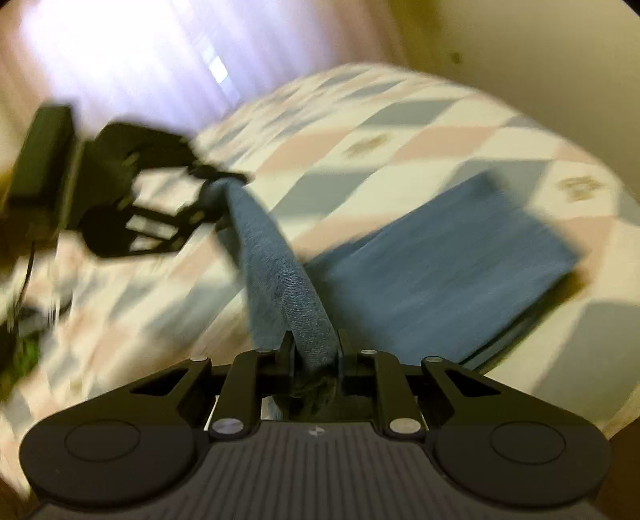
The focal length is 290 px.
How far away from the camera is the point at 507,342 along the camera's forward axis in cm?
21.2

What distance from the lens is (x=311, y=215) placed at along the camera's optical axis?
0.439 meters

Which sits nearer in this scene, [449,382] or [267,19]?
[449,382]

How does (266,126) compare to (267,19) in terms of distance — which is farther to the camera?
(267,19)

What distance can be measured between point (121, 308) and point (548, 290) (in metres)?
0.676

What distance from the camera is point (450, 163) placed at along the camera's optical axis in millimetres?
388

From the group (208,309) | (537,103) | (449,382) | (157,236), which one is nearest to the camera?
(449,382)

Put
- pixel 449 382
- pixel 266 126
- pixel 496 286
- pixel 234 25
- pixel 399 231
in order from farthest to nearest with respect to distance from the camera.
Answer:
1. pixel 234 25
2. pixel 266 126
3. pixel 399 231
4. pixel 496 286
5. pixel 449 382

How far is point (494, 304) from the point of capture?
0.218 m

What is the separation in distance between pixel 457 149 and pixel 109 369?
2.223 feet

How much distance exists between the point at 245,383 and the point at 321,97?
90.4cm

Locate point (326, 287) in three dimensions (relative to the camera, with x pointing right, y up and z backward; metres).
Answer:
(0.011, -0.015, -0.321)

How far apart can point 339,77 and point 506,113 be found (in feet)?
2.238

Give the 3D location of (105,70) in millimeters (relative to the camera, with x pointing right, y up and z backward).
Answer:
(-1374, 1323, -1221)

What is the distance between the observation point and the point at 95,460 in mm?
37

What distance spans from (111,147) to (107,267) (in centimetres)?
71.2

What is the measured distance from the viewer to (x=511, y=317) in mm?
204

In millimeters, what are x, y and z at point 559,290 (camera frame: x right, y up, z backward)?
(232, -16, -214)

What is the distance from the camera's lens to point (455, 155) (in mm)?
396

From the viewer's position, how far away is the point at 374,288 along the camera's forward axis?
28.7 cm

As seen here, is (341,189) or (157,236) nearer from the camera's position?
(157,236)

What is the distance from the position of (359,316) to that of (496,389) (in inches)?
8.38

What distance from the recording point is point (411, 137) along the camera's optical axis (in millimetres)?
468
